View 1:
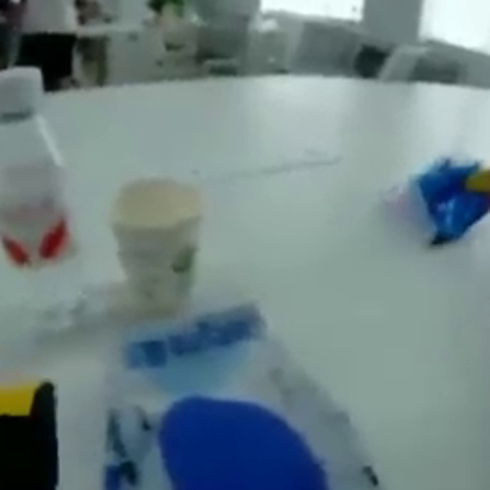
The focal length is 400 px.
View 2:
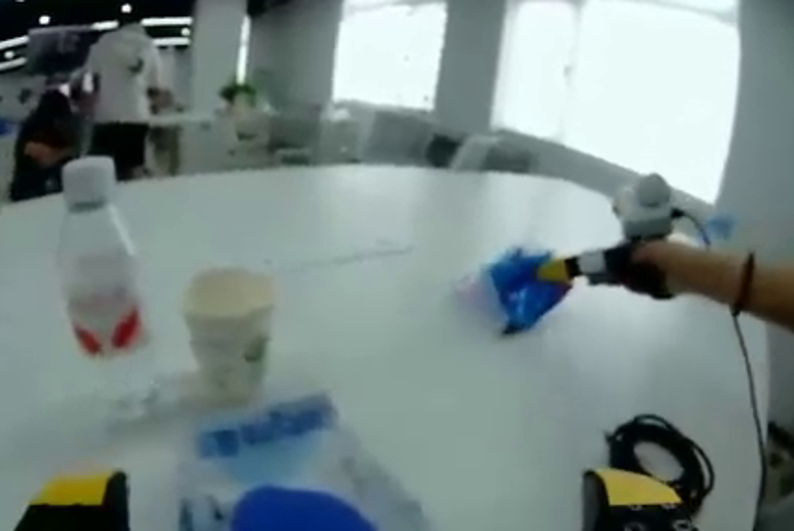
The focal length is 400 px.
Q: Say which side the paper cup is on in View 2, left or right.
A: Left
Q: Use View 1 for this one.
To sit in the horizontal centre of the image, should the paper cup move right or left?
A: Right
